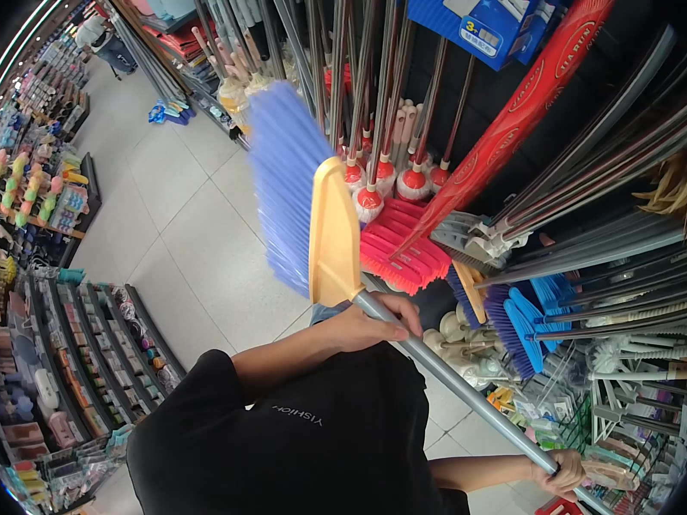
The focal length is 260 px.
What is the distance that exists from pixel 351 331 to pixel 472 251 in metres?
0.58

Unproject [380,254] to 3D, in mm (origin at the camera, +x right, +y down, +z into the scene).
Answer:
(123, -9, 867)

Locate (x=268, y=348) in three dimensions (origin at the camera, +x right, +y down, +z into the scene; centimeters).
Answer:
(-10.8, 13.1, 35.4)

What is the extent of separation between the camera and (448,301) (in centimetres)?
126.2

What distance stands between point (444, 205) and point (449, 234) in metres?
0.37

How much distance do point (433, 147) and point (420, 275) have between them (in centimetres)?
44.4

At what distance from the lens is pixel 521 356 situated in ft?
2.03

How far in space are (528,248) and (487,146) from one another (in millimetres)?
574

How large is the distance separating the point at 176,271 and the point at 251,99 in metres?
1.85

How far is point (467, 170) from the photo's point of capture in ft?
1.10

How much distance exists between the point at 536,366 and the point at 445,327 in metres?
0.61

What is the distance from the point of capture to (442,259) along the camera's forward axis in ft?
2.84

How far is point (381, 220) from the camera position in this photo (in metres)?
0.89

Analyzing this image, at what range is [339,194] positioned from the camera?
0.708 ft

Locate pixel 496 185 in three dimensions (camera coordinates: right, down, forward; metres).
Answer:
(0.580, -0.274, 0.850)

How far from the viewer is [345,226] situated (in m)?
0.23

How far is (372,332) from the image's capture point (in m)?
0.28

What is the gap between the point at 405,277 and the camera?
0.86 metres
